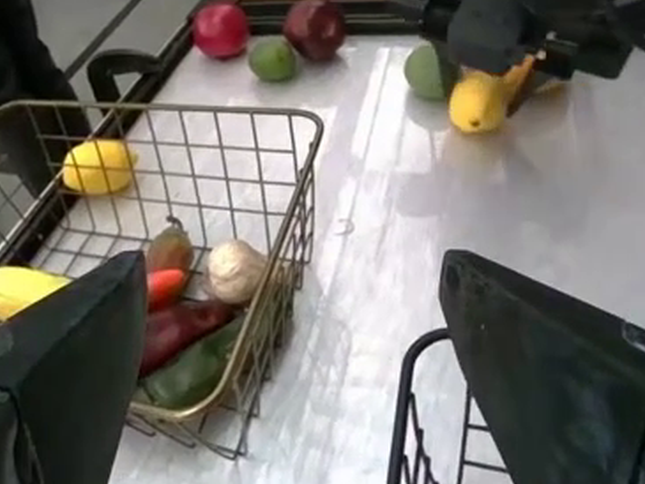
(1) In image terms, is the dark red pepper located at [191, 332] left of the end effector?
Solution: yes
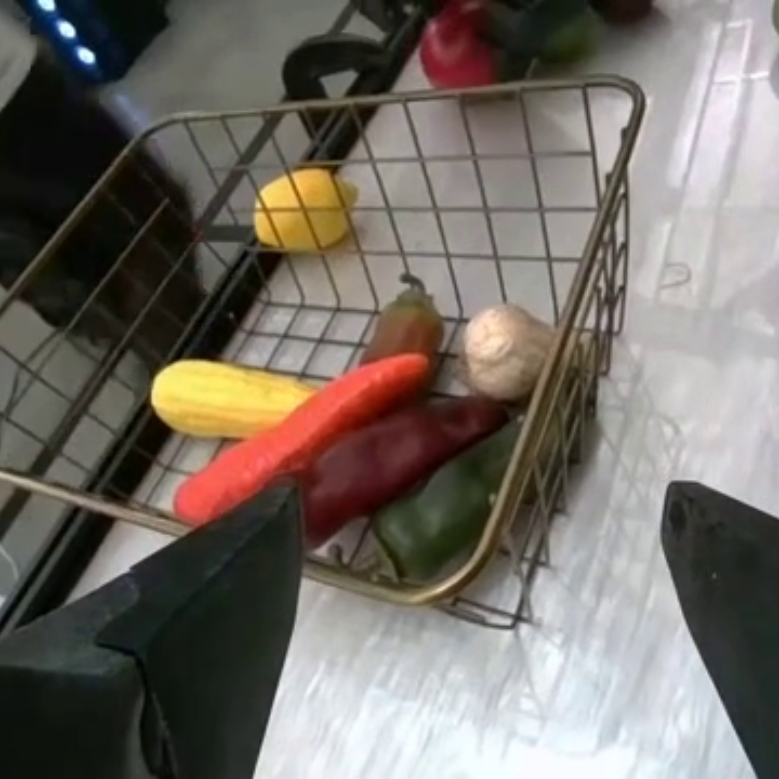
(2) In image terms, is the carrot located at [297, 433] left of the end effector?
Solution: yes
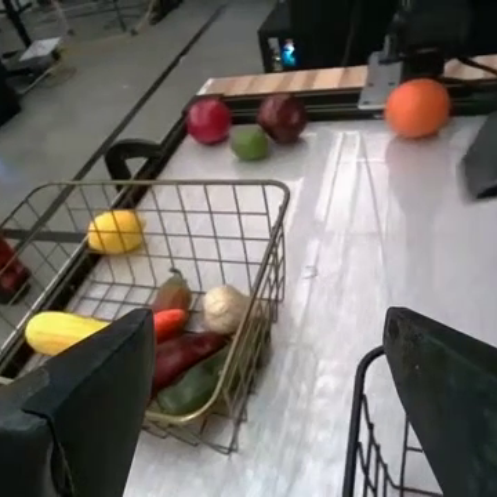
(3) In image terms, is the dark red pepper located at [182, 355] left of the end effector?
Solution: yes
